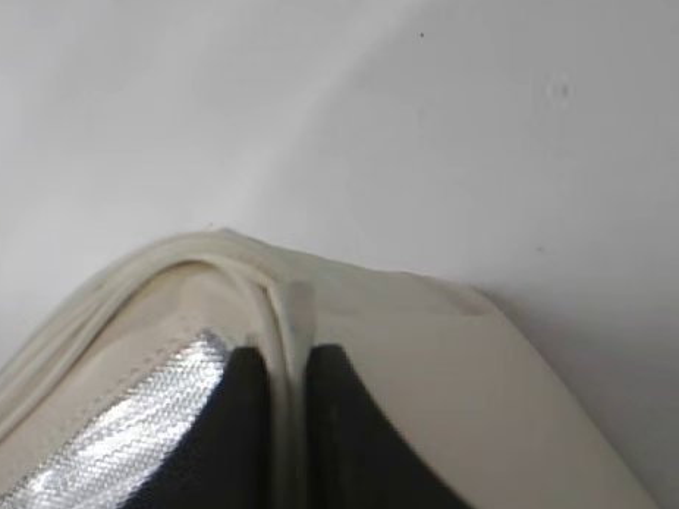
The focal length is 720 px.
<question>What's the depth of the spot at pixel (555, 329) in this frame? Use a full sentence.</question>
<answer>The depth at the spot at pixel (555, 329) is 22.7 centimeters.</answer>
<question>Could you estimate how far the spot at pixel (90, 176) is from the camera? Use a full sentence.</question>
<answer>In camera coordinates, the spot at pixel (90, 176) has a depth of 35.7 centimeters.</answer>
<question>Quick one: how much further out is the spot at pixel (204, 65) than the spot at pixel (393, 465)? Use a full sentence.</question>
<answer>The difference in camera distance, the spot at pixel (204, 65) minus the spot at pixel (393, 465), is 24.8 centimeters.</answer>
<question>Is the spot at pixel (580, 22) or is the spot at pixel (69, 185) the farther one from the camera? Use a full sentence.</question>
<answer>Given the spot at pixel (580, 22) and the spot at pixel (69, 185), the farther one from the lens is the spot at pixel (69, 185).</answer>
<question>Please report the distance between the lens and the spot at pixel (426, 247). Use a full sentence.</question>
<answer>From the lens, the spot at pixel (426, 247) is about 25.5 centimeters away.</answer>
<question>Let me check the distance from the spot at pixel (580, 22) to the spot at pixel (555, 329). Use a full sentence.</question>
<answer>From the spot at pixel (580, 22) to the spot at pixel (555, 329) it is 10.1 centimeters.</answer>
